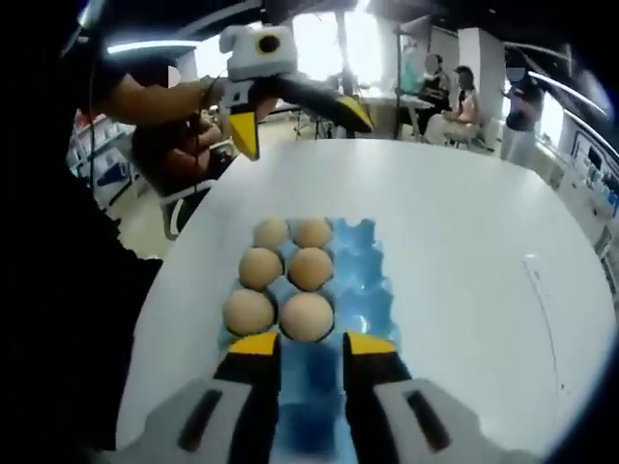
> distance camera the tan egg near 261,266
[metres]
0.170
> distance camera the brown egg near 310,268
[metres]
0.167
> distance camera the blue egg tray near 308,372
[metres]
0.121
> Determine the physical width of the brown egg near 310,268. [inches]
1.5
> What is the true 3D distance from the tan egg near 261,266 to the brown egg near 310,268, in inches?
1.7
